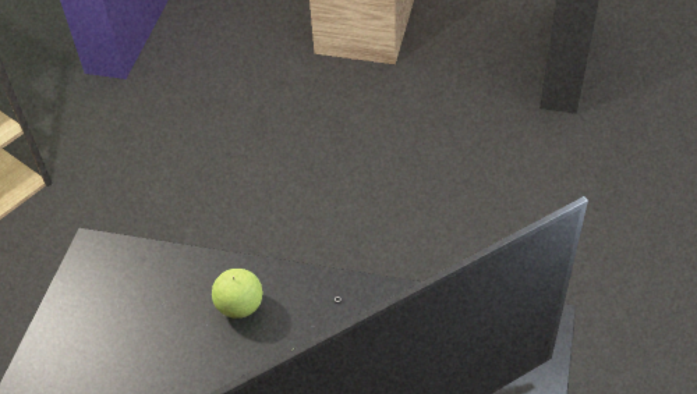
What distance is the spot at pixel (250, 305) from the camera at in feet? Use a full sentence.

The spot at pixel (250, 305) is at a depth of 5.0 feet.

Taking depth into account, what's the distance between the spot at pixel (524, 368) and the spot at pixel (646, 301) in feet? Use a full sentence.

The spot at pixel (646, 301) lies at a distance from the spot at pixel (524, 368) of about 4.0 feet.

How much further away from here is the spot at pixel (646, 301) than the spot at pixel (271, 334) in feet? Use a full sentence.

How much farther the spot at pixel (646, 301) is than the spot at pixel (271, 334) from the camera: 3.1 feet.

